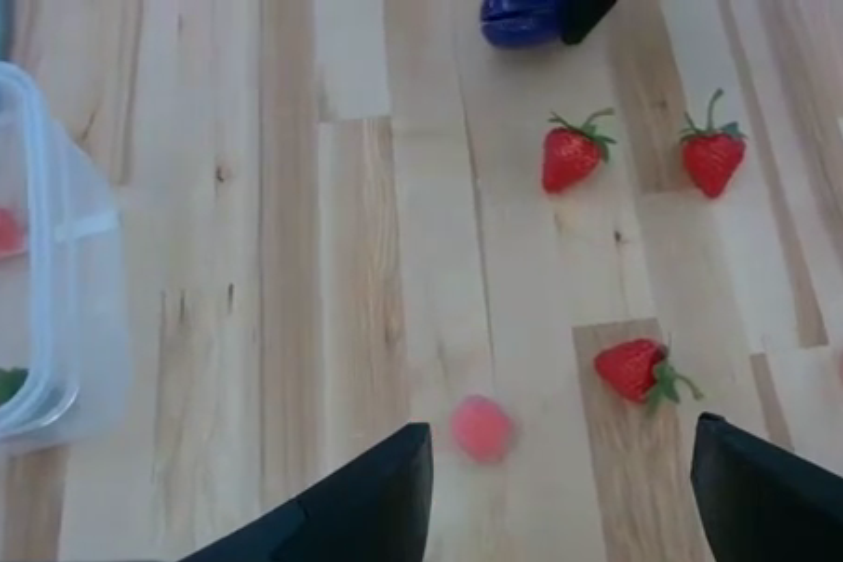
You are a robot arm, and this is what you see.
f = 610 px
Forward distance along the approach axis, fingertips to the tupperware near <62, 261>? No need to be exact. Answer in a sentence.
Along the tool axis, the tupperware near <62, 261> sits beyond the tool tip by 15 cm.
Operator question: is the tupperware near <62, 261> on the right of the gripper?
No.
